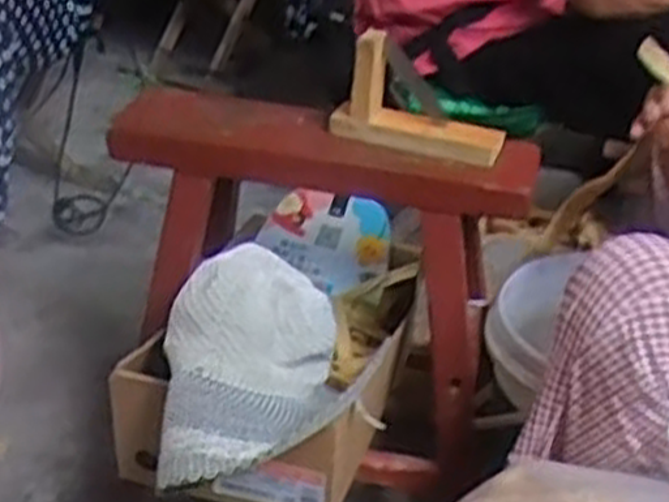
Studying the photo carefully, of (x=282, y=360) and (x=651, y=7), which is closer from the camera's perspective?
(x=282, y=360)

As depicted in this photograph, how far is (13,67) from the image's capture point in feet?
4.426

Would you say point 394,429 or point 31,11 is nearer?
point 394,429

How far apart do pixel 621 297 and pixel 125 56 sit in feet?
5.489

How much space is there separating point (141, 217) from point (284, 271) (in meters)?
0.956

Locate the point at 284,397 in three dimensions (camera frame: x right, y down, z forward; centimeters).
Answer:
(-4.2, 12.3, 87.6)

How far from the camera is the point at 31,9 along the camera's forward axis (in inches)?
54.86

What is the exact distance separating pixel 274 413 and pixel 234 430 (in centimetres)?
4.4

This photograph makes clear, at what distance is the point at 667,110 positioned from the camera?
3.144 ft

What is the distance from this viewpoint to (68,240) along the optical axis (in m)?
1.741

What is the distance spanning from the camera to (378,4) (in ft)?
4.851

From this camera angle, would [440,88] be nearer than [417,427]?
No

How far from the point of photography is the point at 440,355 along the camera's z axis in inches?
39.53

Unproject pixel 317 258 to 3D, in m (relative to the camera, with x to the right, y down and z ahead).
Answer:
(-0.019, 0.009, 1.165)

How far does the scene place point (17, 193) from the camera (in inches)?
70.40

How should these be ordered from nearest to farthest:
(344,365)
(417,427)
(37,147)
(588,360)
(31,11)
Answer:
(588,360) < (344,365) < (417,427) < (31,11) < (37,147)

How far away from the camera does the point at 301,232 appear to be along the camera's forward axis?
119.3cm

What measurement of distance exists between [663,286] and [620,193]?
1.104 meters

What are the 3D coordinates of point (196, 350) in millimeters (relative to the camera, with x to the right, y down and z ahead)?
(-112, 80, 845)

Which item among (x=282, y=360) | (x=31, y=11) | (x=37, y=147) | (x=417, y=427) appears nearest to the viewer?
(x=282, y=360)

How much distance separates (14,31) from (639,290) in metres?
0.918

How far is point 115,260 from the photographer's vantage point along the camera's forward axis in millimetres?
1738

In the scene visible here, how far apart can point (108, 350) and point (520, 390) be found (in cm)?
60.4
